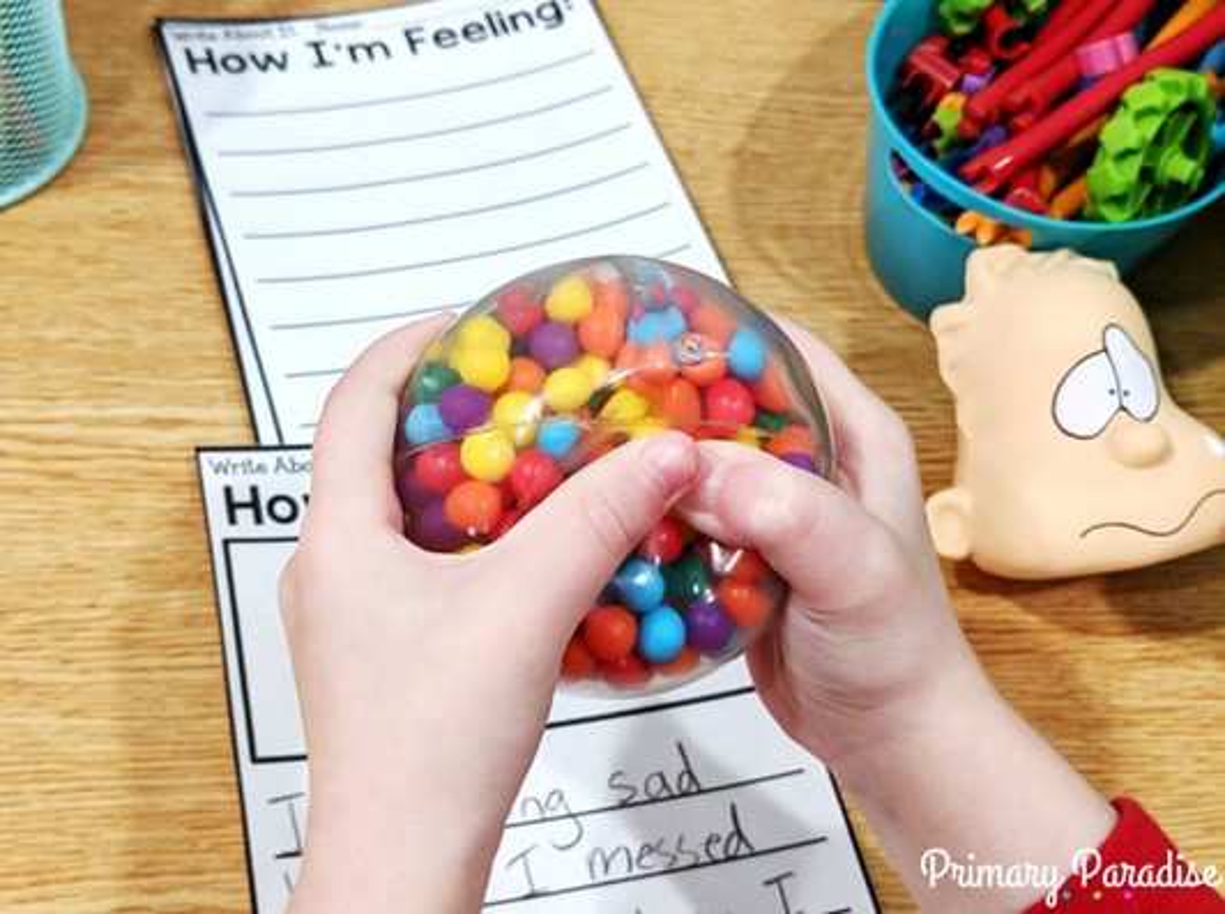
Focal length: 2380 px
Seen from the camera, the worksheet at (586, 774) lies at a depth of 519 millimeters.
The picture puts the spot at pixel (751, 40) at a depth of 668 millimeters.
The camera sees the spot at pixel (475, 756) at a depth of 418 millimeters.
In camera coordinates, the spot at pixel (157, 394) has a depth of 567 millimeters.
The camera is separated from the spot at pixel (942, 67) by 594 millimeters.
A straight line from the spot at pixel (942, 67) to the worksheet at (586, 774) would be 203 millimeters long.
